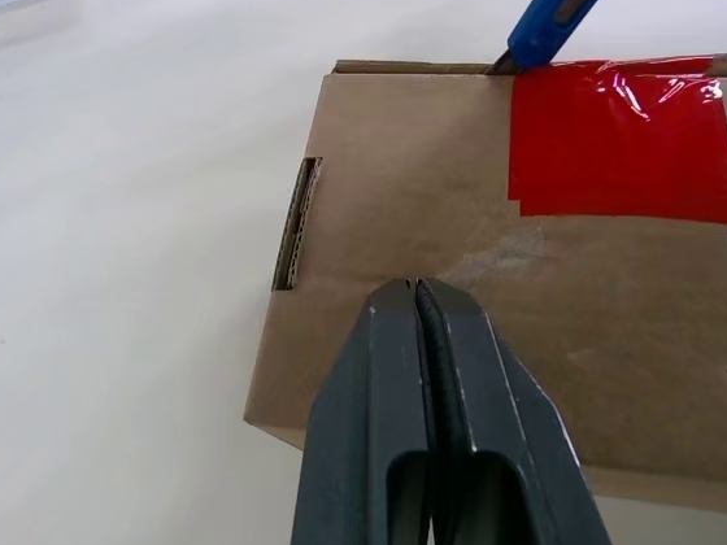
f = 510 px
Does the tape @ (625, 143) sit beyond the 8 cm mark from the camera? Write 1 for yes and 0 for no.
1
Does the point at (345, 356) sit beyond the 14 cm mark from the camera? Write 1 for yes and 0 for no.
0
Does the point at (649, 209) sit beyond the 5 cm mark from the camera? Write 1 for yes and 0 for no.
1
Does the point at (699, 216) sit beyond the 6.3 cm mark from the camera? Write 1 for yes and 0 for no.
1
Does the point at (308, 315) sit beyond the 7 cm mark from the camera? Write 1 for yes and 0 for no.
1
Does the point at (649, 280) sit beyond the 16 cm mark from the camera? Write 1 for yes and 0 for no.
0
